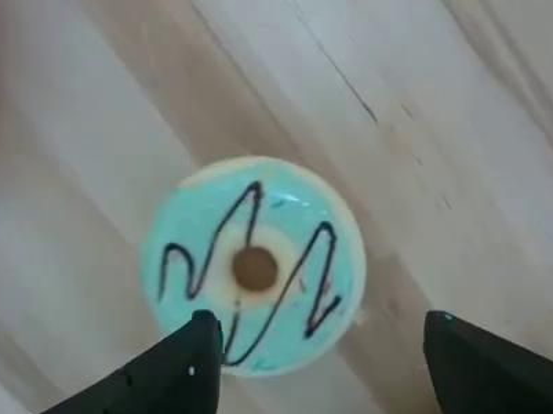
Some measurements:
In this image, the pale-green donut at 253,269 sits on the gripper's left.
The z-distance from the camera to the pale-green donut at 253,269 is 158 millimetres.
